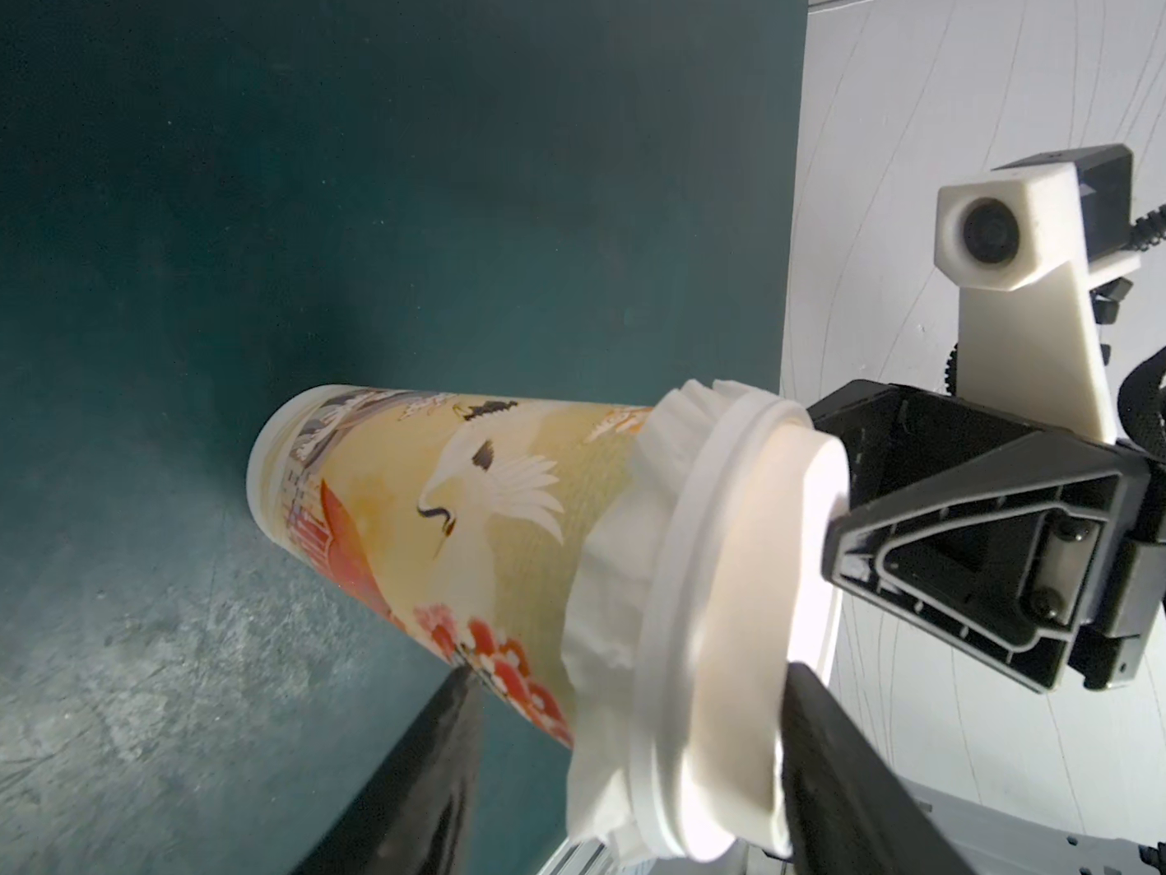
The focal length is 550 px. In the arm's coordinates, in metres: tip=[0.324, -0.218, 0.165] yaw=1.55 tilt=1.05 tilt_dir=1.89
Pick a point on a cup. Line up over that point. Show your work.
Cup: pixel (440, 499)
Where the gripper would land: (531, 662)
Error right in the image: about 0.008 m, after correcting for the viewing angle (in raw pixels, the point is left of the landing spot)
Error up in the image: about 0.022 m
Image right, in the arm's axes = (cos(yaw), sin(yaw)) = (cos(1.55), sin(1.55)) = (0.021, 1.000)
Image up, in the arm's axes = (-sin(yaw), cos(yaw)) = (-1.000, 0.021)
Move = error right * image right + error up * image up = 0.008 * (0.021, 1.000) + 0.022 * (-1.000, 0.021) = (-0.022, 0.008) m
New position = tip + move = (0.324, -0.218) + (-0.022, 0.008) = (0.302, -0.210) m
Length of the move = sqrt((-0.022)^2 + 0.008^2) = 0.023 m
Lined up before moving (within 0.02 m)? 0.023 >= 0.02, so no
